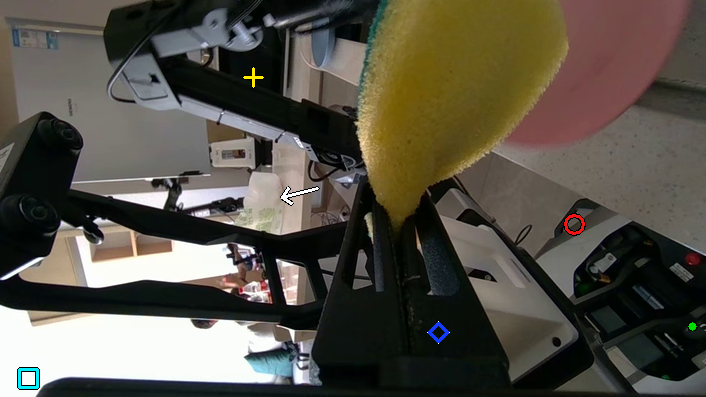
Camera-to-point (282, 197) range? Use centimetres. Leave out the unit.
180.8
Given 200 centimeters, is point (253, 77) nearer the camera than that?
yes
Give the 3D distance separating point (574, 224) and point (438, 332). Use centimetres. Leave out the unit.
119.1
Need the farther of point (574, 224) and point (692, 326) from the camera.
point (574, 224)
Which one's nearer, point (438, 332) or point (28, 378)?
point (438, 332)
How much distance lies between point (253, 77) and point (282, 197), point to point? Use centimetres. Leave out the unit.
60.1
